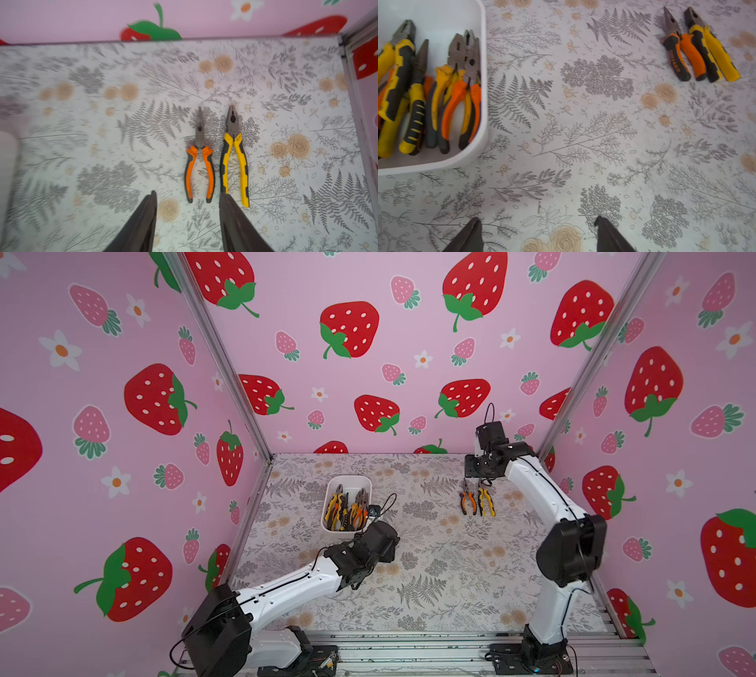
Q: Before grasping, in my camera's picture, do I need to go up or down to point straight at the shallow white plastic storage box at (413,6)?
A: up
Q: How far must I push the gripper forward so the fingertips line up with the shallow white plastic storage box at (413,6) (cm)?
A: 24.1
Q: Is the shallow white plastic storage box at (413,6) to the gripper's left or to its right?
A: left
